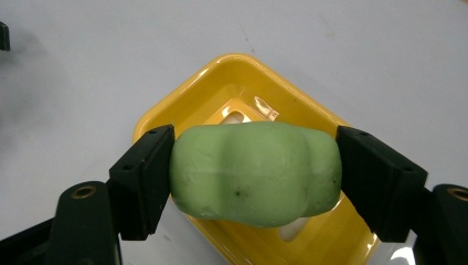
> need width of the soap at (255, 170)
3.2 cm
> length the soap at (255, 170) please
6.0 cm
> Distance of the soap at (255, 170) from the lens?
6.9 cm
